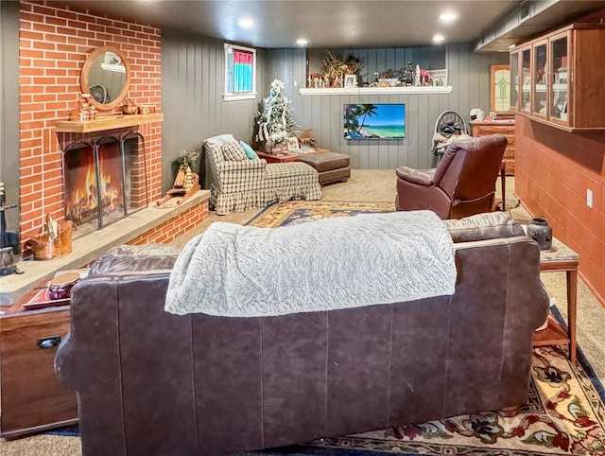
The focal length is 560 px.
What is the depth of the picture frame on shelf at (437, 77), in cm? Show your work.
Endpoints: (427, 71), (448, 71)
True size ≈ 33.5 cm
Size in pixels = 448 − 427 = 21 px
Distance from the camera = focal length × true size ÷ size in pixels = 560 × 33.5 ÷ 21 = 893.3 cm
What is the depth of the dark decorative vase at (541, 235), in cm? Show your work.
Endpoints: (540, 217), (540, 249)
True size ≈ 15.3 cm
Size in pixels = 249 − 217 = 32 px
Distance from the camera = focal length × true size ÷ size in pixels = 560 × 15.3 ÷ 32 = 267.8 cm
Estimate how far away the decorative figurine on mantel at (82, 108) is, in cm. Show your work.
Endpoints: (82, 93), (82, 122)
True size ≈ 20.2 cm
Size in pixels = 122 − 93 = 29 px
Distance from the camera = focal length × true size ÷ size in pixels = 560 × 20.2 ÷ 29 = 390.1 cm
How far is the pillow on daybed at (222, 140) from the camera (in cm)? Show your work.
Endpoints: (206, 143), (233, 136)
True size ≈ 33.8 cm
Size in pixels = √((233 − 206)² + (143 − 136)²) = 28 px
Distance from the camera = focal length × true size ÷ size in pixels = 560 × 33.8 ÷ 28 = 676.0 cm
